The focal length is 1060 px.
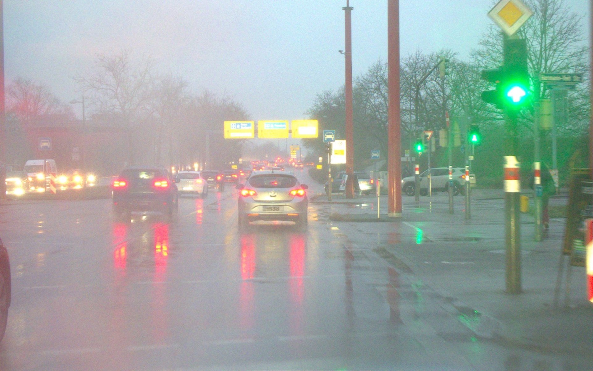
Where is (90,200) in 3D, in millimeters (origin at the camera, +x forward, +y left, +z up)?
(51511, 9930, -906)

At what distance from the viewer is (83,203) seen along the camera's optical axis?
51.6 metres

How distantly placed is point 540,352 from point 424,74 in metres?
4.70

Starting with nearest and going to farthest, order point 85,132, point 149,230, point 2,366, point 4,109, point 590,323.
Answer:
point 2,366 → point 590,323 → point 149,230 → point 4,109 → point 85,132

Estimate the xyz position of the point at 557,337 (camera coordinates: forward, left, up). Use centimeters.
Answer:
(947, -235, -138)

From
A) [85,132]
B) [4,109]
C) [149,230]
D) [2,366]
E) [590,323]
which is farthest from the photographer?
[85,132]

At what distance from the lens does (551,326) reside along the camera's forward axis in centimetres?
942

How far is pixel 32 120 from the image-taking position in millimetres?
44932

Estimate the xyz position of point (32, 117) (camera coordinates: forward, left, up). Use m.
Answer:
(44.97, 11.15, 2.73)

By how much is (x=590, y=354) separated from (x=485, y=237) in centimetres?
138

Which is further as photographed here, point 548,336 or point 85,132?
point 85,132

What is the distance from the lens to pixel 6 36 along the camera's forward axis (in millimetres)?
49096

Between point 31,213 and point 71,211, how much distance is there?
1.66 m

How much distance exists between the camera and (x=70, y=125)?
51.3 m

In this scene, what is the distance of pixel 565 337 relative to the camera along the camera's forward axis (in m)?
9.45

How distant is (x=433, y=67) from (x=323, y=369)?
587cm

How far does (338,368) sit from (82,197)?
4449 cm

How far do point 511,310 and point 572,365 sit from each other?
716mm

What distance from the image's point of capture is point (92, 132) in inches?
2031

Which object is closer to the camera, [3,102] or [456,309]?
[456,309]

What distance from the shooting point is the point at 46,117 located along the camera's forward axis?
147ft

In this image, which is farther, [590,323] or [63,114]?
[63,114]

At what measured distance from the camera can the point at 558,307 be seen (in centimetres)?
945
